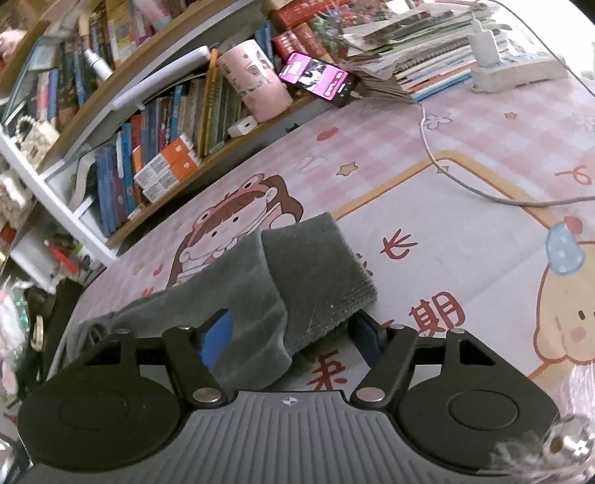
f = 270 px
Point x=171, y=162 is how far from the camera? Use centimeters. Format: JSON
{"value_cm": 54.4}

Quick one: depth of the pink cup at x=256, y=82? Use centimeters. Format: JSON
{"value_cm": 45.4}

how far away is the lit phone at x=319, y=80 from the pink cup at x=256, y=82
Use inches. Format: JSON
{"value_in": 4.8}

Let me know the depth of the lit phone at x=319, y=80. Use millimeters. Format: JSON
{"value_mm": 469}

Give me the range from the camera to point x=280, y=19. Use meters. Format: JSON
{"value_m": 0.461}

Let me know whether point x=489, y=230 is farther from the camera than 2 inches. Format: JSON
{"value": true}

